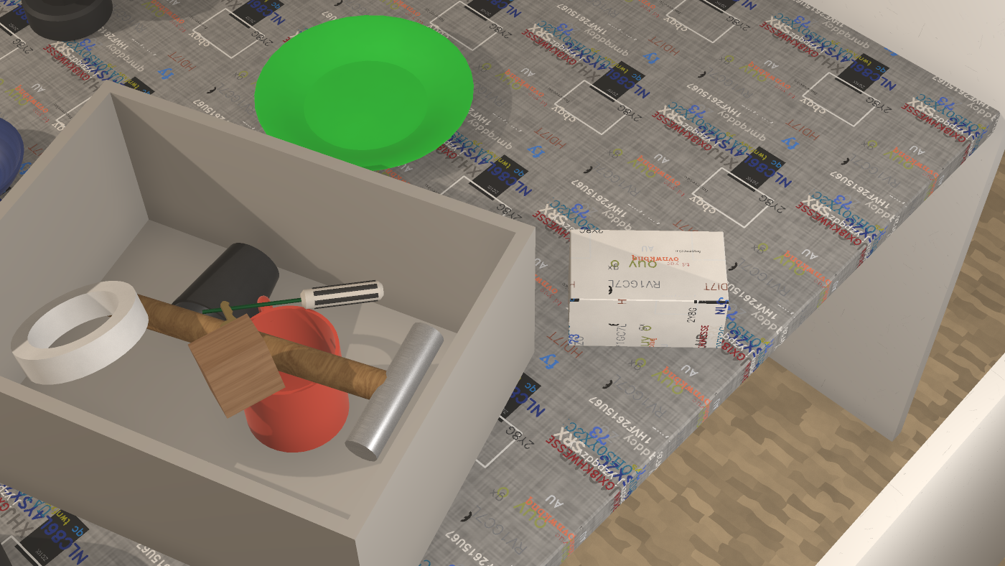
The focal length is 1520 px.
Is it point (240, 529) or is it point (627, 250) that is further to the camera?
point (627, 250)

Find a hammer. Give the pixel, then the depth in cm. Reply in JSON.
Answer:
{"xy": [329, 370], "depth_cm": 115.3}

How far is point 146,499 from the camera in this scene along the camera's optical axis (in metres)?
1.132

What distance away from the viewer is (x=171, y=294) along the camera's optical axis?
136.0cm

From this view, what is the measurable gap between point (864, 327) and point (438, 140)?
677 mm

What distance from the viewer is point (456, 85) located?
4.911 feet

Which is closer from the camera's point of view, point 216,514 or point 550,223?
point 216,514

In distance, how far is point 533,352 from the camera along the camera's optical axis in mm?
1316

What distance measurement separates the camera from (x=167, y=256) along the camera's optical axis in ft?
4.549

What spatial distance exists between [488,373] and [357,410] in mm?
143

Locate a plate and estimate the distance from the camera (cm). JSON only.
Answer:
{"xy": [365, 90], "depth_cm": 151.2}

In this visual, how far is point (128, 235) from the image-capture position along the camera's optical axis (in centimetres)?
138.8

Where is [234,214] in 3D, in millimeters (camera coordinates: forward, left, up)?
(1342, 237, 61)

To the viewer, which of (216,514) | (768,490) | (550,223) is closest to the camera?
(216,514)

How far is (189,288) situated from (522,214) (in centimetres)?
32.1

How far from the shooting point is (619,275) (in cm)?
128.5

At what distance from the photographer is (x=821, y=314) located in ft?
6.240

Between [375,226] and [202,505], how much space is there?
0.948 feet

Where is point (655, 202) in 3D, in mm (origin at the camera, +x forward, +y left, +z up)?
(1423, -144, 75)
